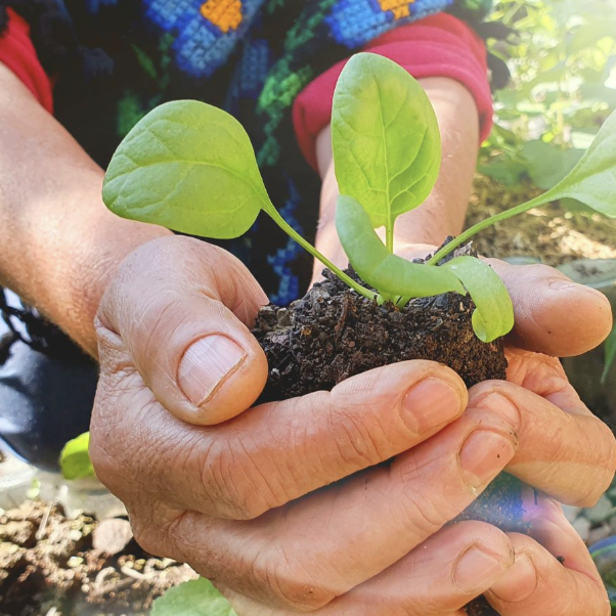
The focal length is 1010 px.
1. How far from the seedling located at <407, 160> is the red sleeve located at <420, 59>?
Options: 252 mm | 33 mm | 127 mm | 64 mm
252 mm
